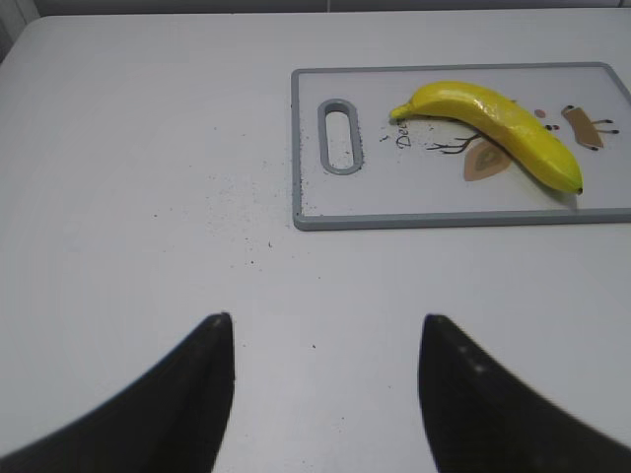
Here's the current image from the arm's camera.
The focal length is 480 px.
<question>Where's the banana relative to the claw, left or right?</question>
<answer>Right</answer>
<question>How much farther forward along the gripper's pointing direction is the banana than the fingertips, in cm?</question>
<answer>Approx. 37.3cm</answer>
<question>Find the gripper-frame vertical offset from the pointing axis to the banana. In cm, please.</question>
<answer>Up 1.7cm</answer>
